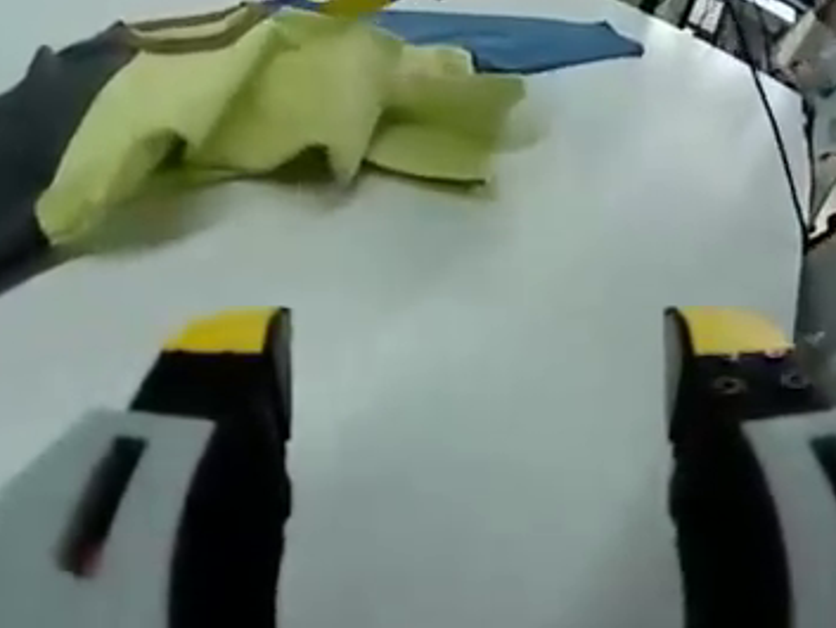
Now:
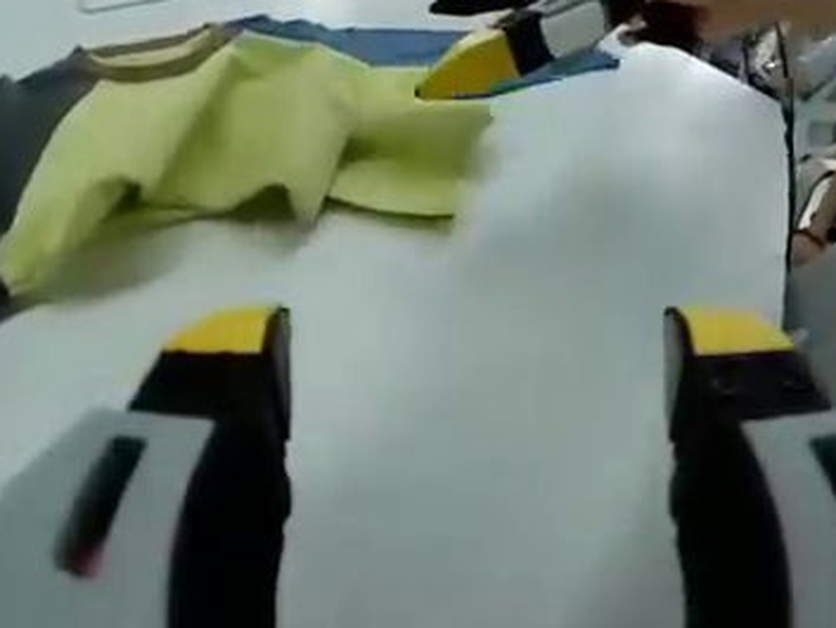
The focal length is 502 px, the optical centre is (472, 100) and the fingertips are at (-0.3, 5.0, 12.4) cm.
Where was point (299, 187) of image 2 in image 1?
[338, 150]
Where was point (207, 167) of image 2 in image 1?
[247, 131]
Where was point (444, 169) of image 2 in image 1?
[476, 138]
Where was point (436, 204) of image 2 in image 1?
[470, 170]
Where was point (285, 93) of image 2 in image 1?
[322, 64]
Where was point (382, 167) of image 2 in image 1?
[417, 134]
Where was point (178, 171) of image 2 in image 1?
[220, 134]
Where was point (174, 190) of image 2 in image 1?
[216, 152]
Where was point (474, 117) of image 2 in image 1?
[505, 91]
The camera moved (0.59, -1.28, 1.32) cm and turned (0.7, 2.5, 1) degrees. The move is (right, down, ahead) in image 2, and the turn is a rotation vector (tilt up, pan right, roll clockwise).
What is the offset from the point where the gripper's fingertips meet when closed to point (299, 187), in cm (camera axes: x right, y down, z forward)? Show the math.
Match in image 1: (338, 150)
Lens distortion: too large to triangulate
Depth: about 23.5 cm
Right of the camera: about -8.5 cm
Down from the camera: about 4.3 cm
Offset = (right, down, depth) - fingertips = (-8.5, 4.3, 23.5) - (-0.3, 5.0, 12.4) = (-8.2, -0.7, 11.1) cm
Between the fingers? no
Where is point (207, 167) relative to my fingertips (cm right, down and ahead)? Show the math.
Match in image 1: (247, 131)
Lens distortion: too large to triangulate
Depth: about 23.0 cm
Right of the camera: about -13.6 cm
Down from the camera: about 3.4 cm
Offset = (right, down, depth) - fingertips = (-13.6, 3.4, 23.0) - (-0.3, 5.0, 12.4) = (-13.3, -1.6, 10.6) cm
Between the fingers? no
